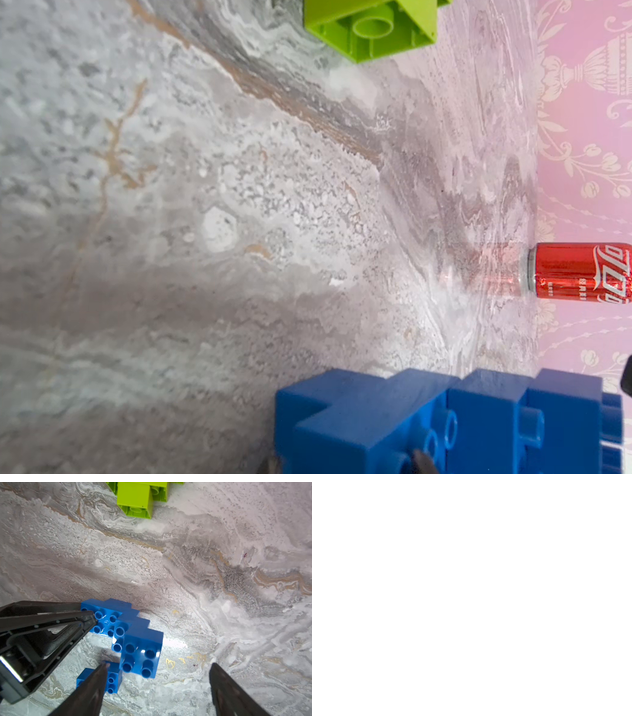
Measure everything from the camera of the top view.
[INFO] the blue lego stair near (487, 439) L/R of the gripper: right
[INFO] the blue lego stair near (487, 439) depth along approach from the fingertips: 1.6 cm
